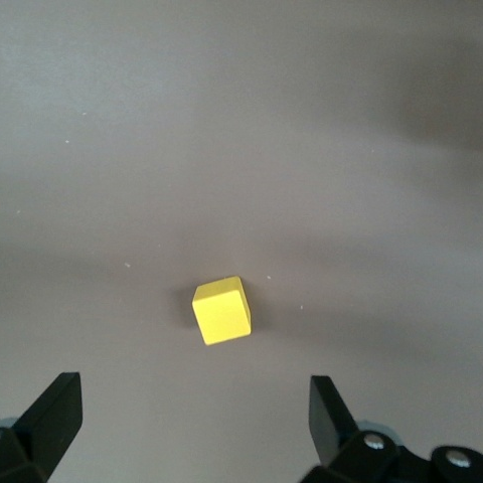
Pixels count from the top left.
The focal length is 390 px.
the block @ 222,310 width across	5 cm.
